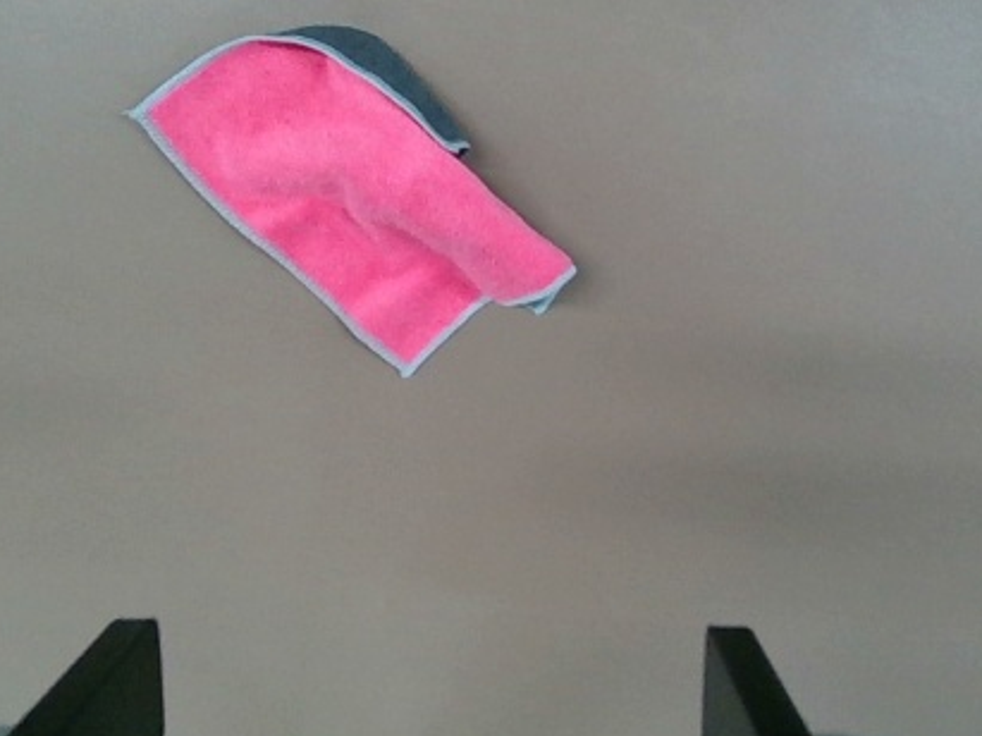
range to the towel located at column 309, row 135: 0.56 metres
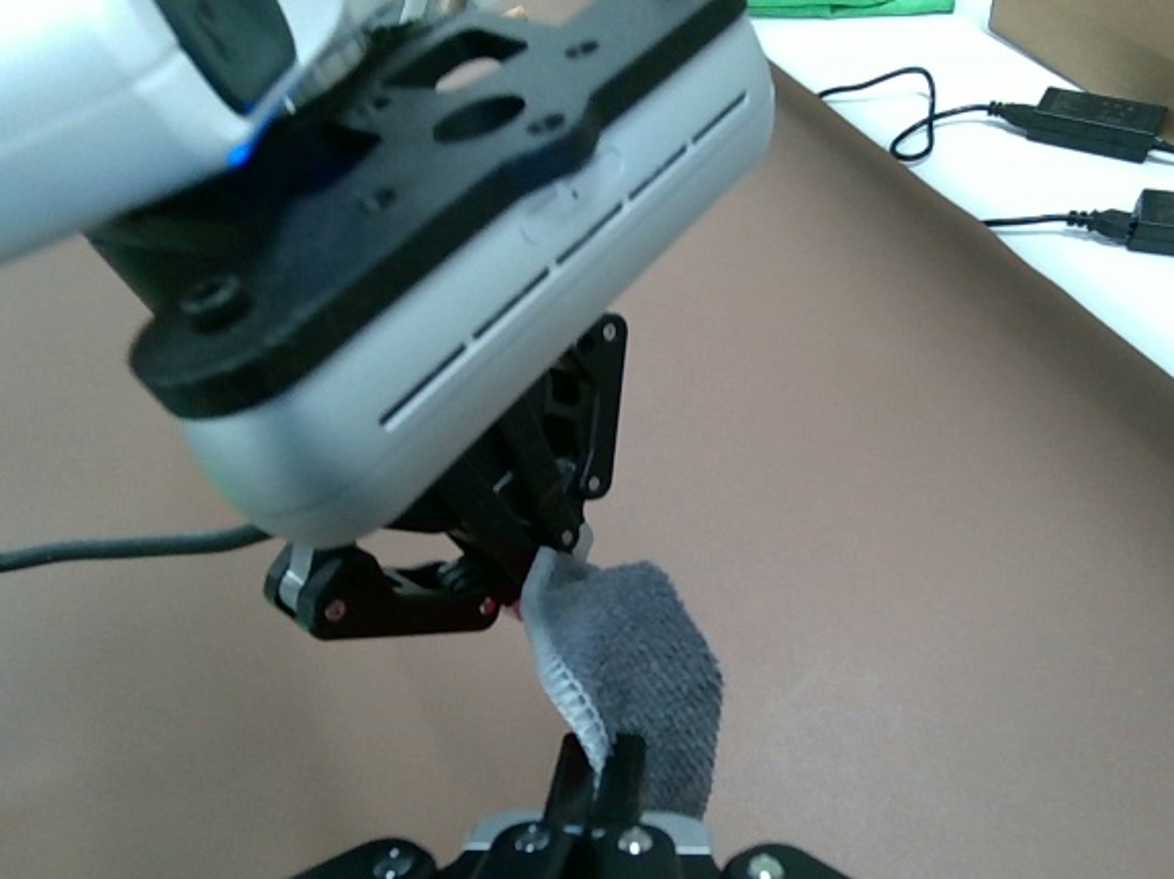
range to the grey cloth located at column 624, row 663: 0.16 metres
